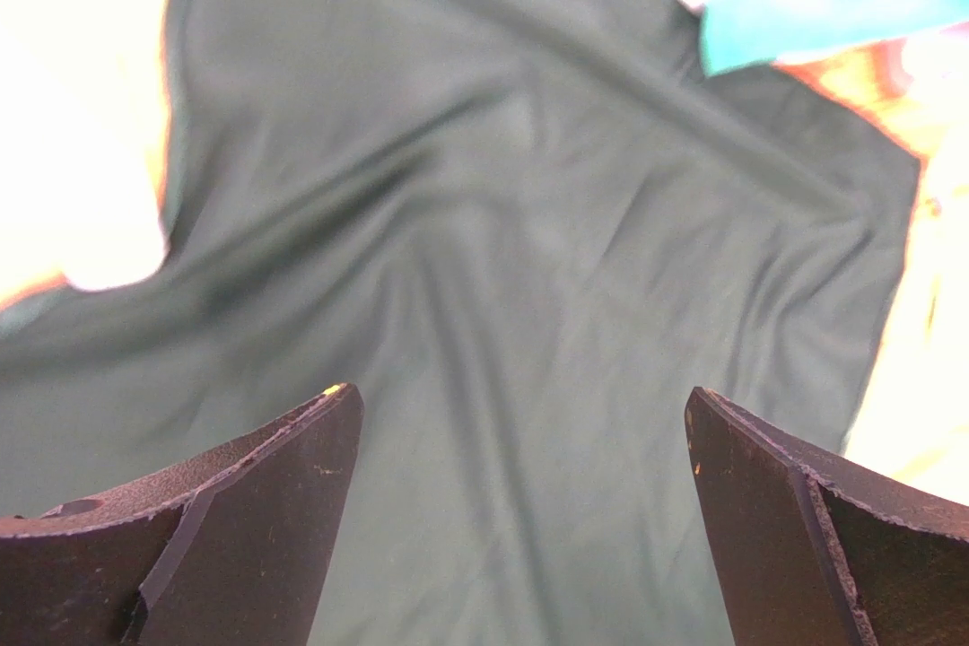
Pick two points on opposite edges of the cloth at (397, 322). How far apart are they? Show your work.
Actual size ≈ 48.7 cm
Opposite edges: (30, 322), (882, 322)
Size in pixels = 882 - 30 = 852 px
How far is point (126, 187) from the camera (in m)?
0.208
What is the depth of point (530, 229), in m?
0.299
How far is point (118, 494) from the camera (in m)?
0.079
